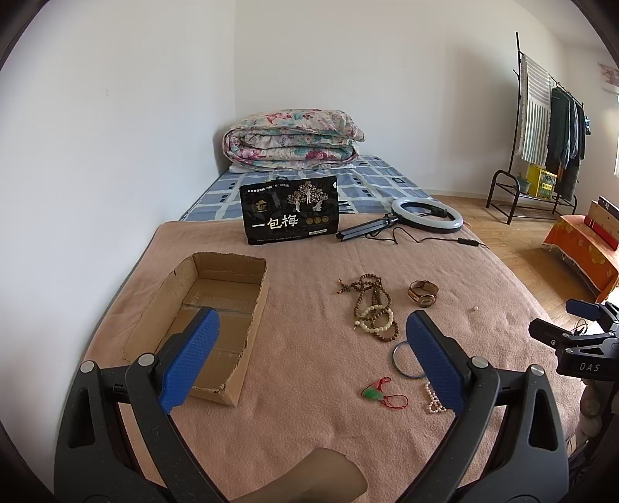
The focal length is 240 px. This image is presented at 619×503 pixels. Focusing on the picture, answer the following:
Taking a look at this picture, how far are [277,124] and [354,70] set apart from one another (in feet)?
2.71

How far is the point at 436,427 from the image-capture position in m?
0.21

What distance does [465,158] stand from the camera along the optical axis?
1.69m

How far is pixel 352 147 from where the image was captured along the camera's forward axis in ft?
3.91

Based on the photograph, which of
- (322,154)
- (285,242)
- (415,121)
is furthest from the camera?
(415,121)

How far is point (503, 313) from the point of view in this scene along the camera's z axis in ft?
1.17

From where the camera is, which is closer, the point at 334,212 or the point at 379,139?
the point at 334,212

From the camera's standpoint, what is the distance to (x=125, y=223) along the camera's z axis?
1.510 feet

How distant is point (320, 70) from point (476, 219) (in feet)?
5.15

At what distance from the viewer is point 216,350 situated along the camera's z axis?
316mm

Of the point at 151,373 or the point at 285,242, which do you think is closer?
the point at 151,373

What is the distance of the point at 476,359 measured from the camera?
6.5 cm

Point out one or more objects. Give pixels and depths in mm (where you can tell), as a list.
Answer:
- cardboard box (217, 305)
- ring light (428, 214)
- black snack bag (290, 211): 570 mm

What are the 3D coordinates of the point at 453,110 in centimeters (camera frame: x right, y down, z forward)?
(117.2, -109.0, 147.3)

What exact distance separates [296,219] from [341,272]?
17.7cm

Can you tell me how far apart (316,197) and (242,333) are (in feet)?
1.17

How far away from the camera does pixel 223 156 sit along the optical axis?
125.3 cm

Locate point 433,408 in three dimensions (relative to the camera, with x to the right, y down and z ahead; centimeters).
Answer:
(16.6, 22.2, 23.4)
